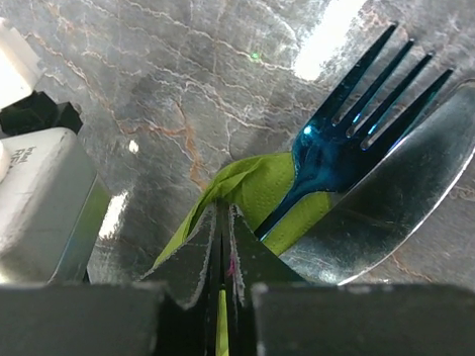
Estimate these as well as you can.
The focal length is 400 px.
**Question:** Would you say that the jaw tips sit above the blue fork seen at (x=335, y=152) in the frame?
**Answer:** no

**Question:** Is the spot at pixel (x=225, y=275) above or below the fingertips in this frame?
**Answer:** below

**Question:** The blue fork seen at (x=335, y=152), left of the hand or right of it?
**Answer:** right

